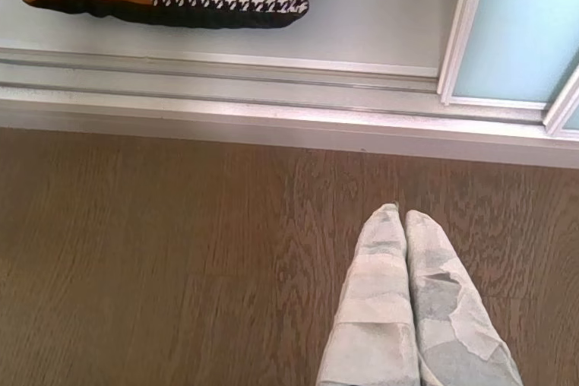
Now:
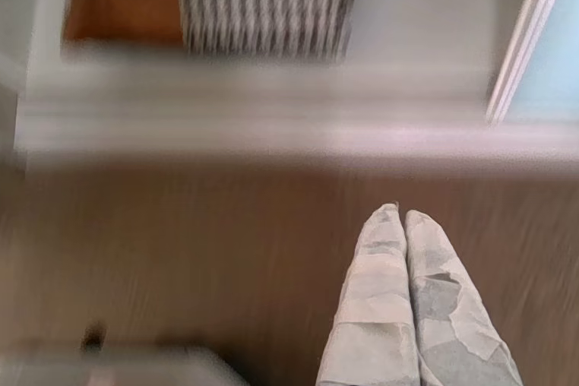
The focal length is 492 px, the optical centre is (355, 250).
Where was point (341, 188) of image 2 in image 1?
[291, 169]
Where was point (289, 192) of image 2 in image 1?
[239, 169]
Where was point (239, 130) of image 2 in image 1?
[194, 99]
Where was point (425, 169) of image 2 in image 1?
[375, 155]
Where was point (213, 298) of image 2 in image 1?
[147, 270]
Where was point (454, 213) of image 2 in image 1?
[401, 198]
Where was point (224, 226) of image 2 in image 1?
[167, 197]
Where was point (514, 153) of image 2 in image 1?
[460, 136]
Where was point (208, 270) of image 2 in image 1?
[144, 241]
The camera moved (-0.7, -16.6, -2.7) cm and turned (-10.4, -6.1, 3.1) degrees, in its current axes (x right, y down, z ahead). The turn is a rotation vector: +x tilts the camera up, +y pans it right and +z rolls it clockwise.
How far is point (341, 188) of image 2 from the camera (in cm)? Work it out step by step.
Match in image 1: (291, 169)
Lens distortion: small
Corrected for the turn = (291, 169) rotated by (10.4, 6.1, -3.1) degrees = (335, 77)
Parallax in y = 77 - 188 = -111 px
Pixels from centre = 77 - 250 = -173 px
Depth = (focal length × move down - pixels from centre × move ahead) / parallax = (492 × (-16.6) - (-173) × (-2.7)) / (-111) = (-8167.2 - 467.1) / (-111) = -8634.3 / (-111) = 77.8 cm
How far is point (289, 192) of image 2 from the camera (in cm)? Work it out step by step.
Match in image 1: (239, 169)
Lens distortion: small
Corrected for the turn = (239, 169) rotated by (10.4, 6.1, -3.1) degrees = (282, 81)
Parallax in y = 81 - 192 = -111 px
Pixels from centre = 81 - 250 = -169 px
Depth = (focal length × move down - pixels from centre × move ahead) / parallax = (492 × (-16.6) - (-169) × (-2.7)) / (-111) = (-8167.2 - 456.3) / (-111) = -8623.5 / (-111) = 77.7 cm
